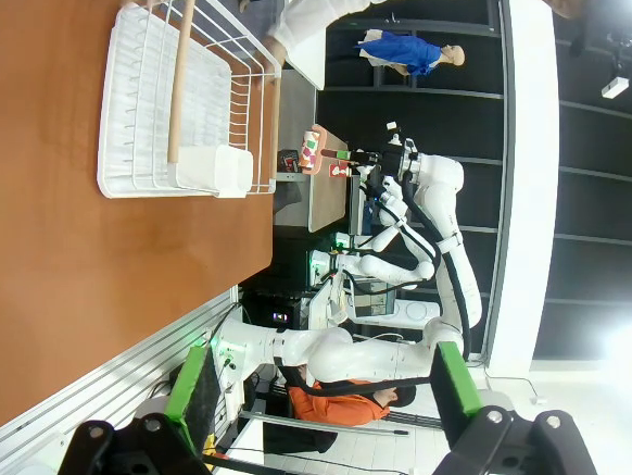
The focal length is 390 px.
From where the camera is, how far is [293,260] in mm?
1990

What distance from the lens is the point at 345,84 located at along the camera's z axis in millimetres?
3958

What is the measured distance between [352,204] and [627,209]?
3.32 m

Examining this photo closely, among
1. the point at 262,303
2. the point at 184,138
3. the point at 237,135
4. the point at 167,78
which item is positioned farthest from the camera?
the point at 262,303

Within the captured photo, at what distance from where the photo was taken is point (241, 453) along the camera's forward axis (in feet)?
3.73

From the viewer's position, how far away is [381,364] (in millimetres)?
997

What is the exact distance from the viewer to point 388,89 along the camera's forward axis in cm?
388.1

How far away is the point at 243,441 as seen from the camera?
1196 millimetres

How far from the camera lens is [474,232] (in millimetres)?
3983

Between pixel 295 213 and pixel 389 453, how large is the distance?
2075 millimetres

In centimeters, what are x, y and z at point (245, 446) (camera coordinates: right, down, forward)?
(-24.2, 71.3, 120.5)

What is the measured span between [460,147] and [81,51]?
3.94m

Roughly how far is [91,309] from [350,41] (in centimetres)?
403.6

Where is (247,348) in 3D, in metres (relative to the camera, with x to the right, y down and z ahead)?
(-0.196, 0.314, 1.078)

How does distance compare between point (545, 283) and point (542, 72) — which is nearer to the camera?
point (542, 72)

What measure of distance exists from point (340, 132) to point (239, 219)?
327.4cm

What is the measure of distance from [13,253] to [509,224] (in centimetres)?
411.0

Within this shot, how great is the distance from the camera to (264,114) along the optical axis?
3.758 feet

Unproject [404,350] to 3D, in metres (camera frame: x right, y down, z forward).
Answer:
(0.238, 0.303, 1.012)

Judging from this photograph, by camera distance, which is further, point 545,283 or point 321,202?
point 545,283

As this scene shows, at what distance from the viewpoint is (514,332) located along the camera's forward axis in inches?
153.40

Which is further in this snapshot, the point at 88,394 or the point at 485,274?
the point at 485,274

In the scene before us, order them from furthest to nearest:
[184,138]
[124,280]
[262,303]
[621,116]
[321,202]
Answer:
[621,116]
[262,303]
[321,202]
[184,138]
[124,280]
